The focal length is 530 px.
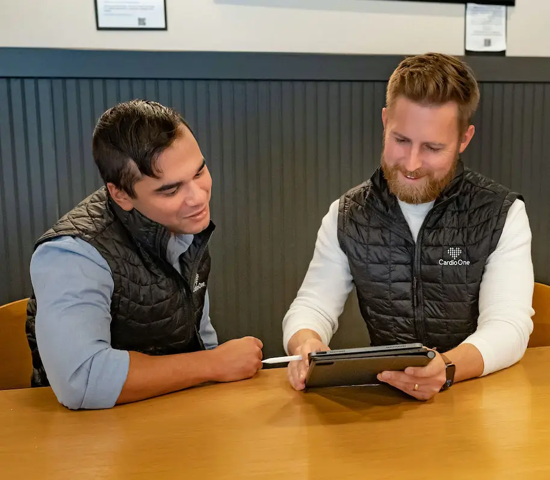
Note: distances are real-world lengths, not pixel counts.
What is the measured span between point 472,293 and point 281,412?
0.75 m

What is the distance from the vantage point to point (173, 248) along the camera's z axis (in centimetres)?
135

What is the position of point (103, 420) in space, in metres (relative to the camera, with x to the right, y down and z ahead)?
(-0.33, 0.35, 1.03)

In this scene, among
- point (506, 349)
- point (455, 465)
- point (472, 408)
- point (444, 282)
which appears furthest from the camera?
point (444, 282)

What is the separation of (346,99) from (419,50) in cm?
39

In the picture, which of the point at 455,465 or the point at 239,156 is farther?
the point at 239,156

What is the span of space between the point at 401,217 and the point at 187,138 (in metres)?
0.65

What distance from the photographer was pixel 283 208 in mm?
2236

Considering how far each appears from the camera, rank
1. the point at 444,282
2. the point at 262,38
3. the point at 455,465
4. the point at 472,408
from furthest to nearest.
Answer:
1. the point at 262,38
2. the point at 444,282
3. the point at 472,408
4. the point at 455,465

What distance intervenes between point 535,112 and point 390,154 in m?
1.24

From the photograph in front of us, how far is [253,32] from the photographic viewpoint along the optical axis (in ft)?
6.93

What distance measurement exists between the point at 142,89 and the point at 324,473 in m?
1.65

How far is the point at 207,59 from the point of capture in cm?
207

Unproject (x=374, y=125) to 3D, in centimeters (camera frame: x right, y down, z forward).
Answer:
(42, -49, 226)

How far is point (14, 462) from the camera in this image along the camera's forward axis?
0.89 metres

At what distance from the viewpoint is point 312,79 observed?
2.16 metres

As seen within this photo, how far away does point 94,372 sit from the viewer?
106 cm

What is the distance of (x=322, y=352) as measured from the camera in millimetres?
1021

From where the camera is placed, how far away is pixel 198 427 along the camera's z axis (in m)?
1.00

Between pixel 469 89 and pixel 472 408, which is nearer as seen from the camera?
pixel 472 408

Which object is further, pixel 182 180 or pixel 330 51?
pixel 330 51

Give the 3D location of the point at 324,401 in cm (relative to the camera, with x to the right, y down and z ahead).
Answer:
(10, 34, 111)

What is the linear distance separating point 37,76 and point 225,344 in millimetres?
1344
